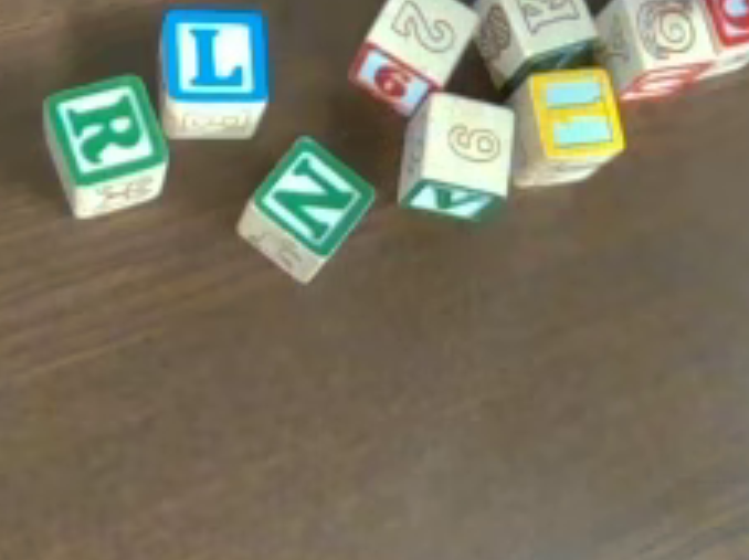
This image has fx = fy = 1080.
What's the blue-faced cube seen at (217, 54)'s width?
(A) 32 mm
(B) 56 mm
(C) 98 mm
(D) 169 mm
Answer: (A) 32 mm
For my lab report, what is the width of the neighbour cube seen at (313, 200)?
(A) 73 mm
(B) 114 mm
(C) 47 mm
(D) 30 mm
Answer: (D) 30 mm
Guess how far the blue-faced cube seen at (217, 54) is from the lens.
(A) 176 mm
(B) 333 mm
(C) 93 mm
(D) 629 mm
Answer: (B) 333 mm
